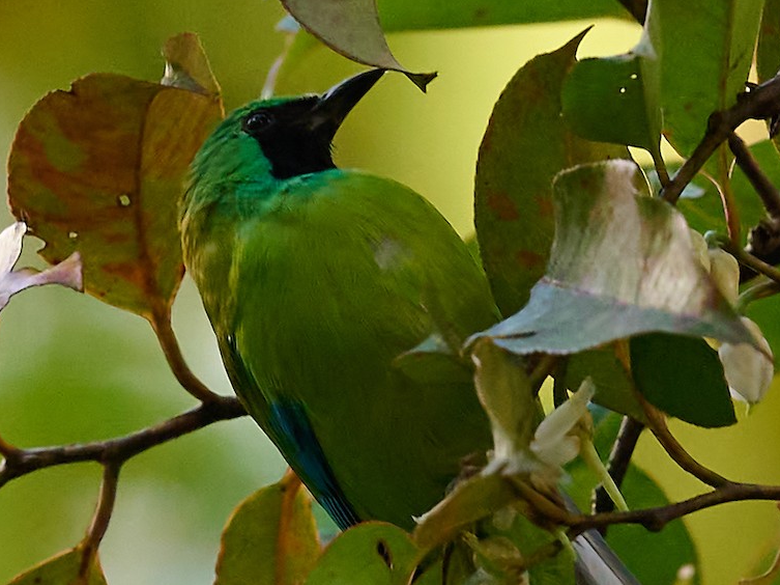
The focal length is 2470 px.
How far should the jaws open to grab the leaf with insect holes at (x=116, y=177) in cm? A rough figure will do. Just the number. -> 4
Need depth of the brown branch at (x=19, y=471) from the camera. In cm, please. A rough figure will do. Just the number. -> 52
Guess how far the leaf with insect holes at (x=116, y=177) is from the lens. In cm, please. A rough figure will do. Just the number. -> 53
